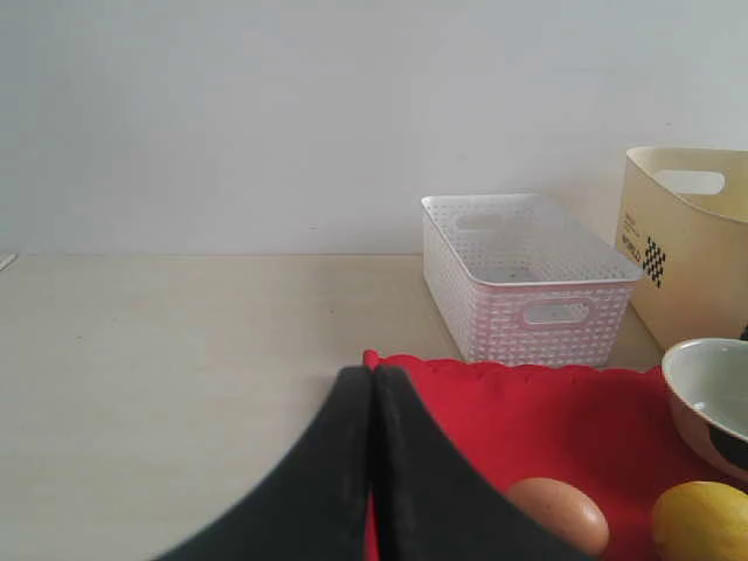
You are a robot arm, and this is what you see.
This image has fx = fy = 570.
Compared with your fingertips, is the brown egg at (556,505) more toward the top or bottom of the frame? bottom
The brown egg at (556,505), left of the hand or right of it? right
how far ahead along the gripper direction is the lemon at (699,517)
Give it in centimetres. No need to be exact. 13 cm
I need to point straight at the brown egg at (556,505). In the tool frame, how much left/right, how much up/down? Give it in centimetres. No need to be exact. 9 cm right, then 16 cm down
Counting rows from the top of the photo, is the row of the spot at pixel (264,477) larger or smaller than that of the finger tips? larger
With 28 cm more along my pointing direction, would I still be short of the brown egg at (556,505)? no
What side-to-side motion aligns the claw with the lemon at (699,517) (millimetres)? 167 mm right
